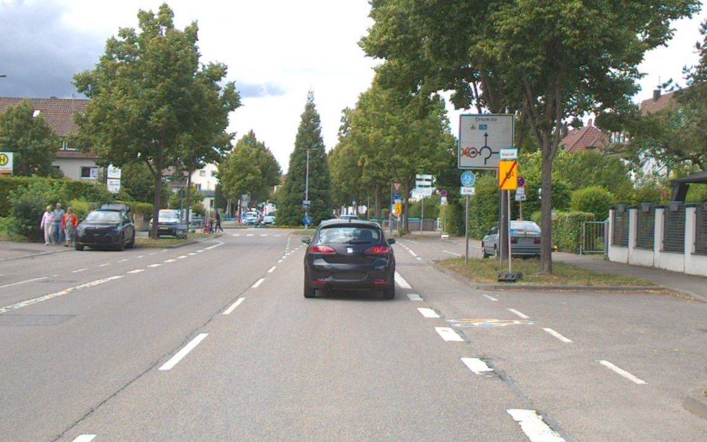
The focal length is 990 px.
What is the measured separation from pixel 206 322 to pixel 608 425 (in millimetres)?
7940

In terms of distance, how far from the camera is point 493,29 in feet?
74.2

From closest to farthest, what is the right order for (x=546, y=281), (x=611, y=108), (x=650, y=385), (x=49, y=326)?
(x=650, y=385) → (x=49, y=326) → (x=546, y=281) → (x=611, y=108)

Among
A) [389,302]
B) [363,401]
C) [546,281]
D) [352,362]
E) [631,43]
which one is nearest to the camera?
[363,401]

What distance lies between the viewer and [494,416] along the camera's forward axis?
7.59 metres

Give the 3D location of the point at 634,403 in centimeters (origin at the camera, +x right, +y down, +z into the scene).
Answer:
(237, 147, 833)

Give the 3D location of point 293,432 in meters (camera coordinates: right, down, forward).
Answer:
(-0.43, 1.44, 7.06)

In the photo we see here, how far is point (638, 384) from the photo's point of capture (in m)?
9.34

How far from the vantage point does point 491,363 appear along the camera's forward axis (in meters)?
10.5

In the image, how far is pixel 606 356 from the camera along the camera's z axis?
1115 cm

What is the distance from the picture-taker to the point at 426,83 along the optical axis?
95.0 feet

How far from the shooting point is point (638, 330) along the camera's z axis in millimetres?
13741

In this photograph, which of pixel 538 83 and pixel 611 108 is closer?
pixel 538 83

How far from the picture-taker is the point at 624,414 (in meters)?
7.82

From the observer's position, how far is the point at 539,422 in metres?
7.45

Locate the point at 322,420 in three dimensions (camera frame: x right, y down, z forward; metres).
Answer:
(-0.23, 1.42, 7.37)

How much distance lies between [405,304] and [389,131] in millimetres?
49249

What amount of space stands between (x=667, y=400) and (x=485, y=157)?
20280mm

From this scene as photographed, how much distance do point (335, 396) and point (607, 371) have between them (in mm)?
3208

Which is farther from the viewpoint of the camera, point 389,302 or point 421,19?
point 421,19

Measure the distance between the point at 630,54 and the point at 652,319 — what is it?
14516mm

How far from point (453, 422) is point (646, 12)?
1768 centimetres

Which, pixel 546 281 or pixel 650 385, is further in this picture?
pixel 546 281
